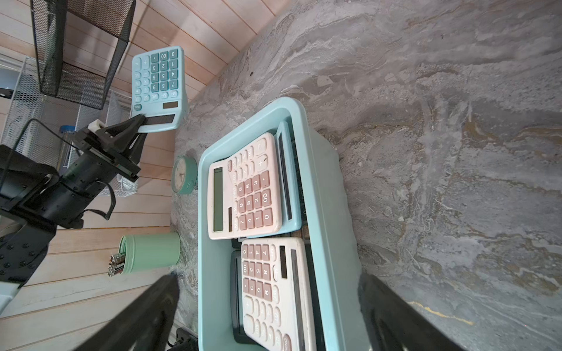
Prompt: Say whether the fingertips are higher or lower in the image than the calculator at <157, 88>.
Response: lower

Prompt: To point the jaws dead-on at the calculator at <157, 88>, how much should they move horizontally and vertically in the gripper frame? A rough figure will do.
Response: left 207 millimetres, up 57 millimetres

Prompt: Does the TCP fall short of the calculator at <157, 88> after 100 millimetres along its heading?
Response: yep

